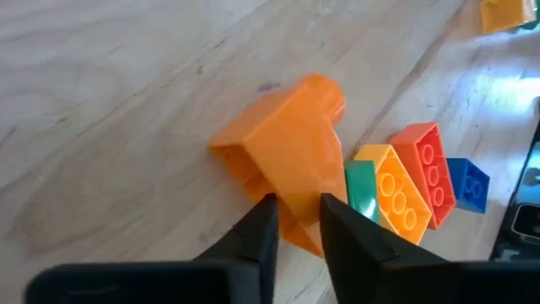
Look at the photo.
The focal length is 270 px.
(1) Swinging the camera right or left would put the orange toy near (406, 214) closer to the centre of view. Which is it? Format: JSON
Solution: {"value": "right"}
(2) Which half of the photo could you skip when looking for the orange toy, right or left? Format: JSON
Solution: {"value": "left"}
